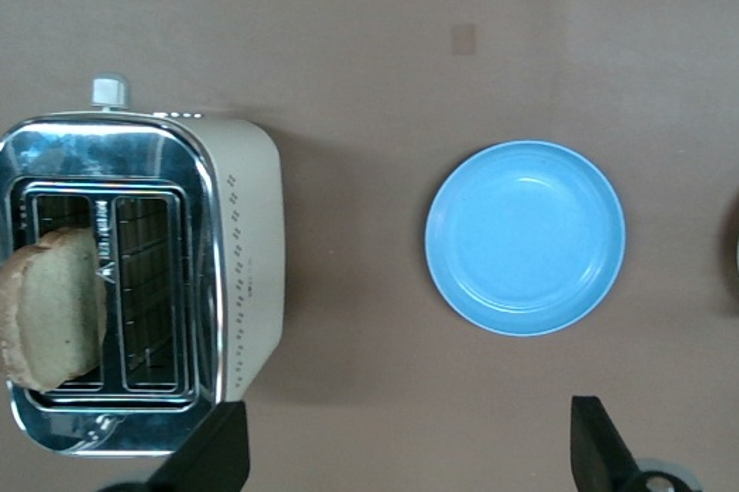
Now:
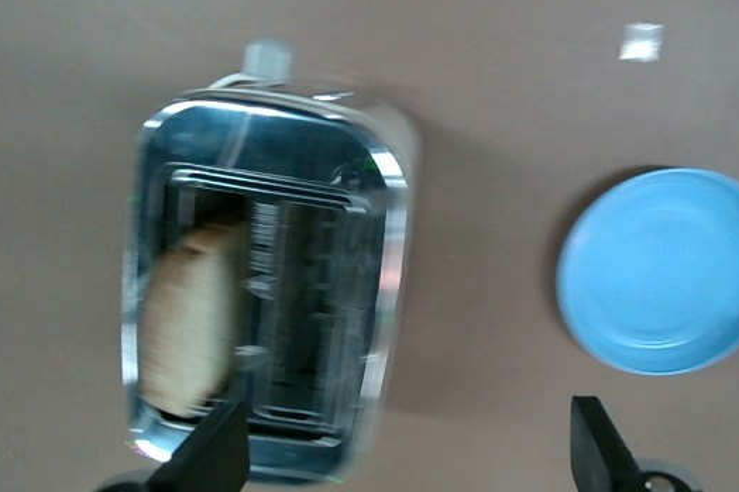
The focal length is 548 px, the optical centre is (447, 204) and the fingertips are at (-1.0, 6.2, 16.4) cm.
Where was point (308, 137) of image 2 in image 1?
[126, 141]
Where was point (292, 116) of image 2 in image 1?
[112, 125]
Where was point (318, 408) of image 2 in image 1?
[174, 378]
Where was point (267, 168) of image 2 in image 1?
[96, 171]
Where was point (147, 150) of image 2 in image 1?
out of view
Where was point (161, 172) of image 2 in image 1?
[7, 187]
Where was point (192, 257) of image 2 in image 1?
[38, 251]
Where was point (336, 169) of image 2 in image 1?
[154, 164]
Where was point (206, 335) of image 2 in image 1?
[61, 319]
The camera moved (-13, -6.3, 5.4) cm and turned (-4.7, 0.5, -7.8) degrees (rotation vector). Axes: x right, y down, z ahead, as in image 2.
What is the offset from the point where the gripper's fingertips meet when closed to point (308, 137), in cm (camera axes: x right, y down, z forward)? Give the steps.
Match in image 1: (126, 141)
Lens distortion: small
With the camera's turn undone = (126, 141) rotated by (4.7, -0.5, 7.8) degrees = (129, 50)
Disparity in x = 129 - 308 = -179 px
Pixels from centre = 129 - 447 = -318 px
Depth = (focal length * move right - pixels from centre * move ahead) / disparity = (548 * (-13) - (-318) * 5.4) / (-179) = (-7124 - (-1717.2)) / (-179) = -5406.8 / (-179) = 30.2 cm
Right of the camera = (x - centre x) * depth / focal length = (308 - 447) * 30.2 / 548 = -7.7 cm
Down from the camera = (y - centre y) * depth / focal length = (137 - 204) * 30.2 / 548 = -3.7 cm
From the fingertips = (right, down, depth) - fingertips = (-7.7, -3.7, 30.2) - (-1.0, 6.2, 16.4) = (-6.7, -9.9, 13.8) cm
Between the fingers? no
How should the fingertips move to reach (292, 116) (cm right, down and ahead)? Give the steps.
Match in image 1: (112, 125)
Lens distortion: small
With the camera's turn undone = (112, 125) rotated by (4.7, -0.5, 7.8) degrees = (116, 32)
Disparity in x = 116 - 292 = -176 px
Pixels from centre = 116 - 447 = -331 px
Depth = (focal length * move right - pixels from centre * move ahead) / disparity = (548 * (-13) - (-331) * 5.4) / (-176) = (-7124 - (-1787.4)) / (-176) = -5336.6 / (-176) = 30.3 cm
Right of the camera = (x - centre x) * depth / focal length = (292 - 447) * 30.3 / 548 = -8.6 cm
Down from the camera = (y - centre y) * depth / focal length = (116 - 204) * 30.3 / 548 = -4.9 cm
From the fingertips = (right, down, depth) - fingertips = (-8.6, -4.9, 30.3) - (-1.0, 6.2, 16.4) = (-7.6, -11.1, 13.9) cm
Between the fingers? no
